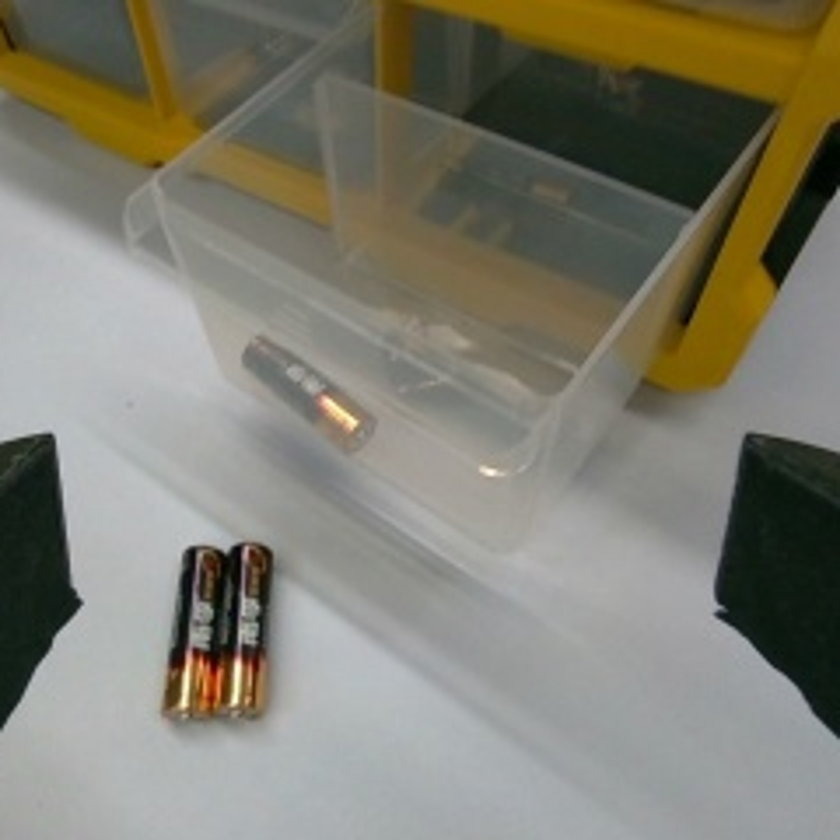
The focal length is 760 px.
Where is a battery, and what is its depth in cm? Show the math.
Pixel: (187, 701)
Edges: (188, 720), (209, 546)
Size in the image = √((209 − 188)² + (720 − 546)²) = 175 px
Real size ≈ 4.9 cm
Distance = focal length × real size ÷ size in the image = 760 × 4.9 ÷ 175 = 21.3 cm
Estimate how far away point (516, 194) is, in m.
0.20
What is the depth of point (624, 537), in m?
0.23
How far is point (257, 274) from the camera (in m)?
0.17
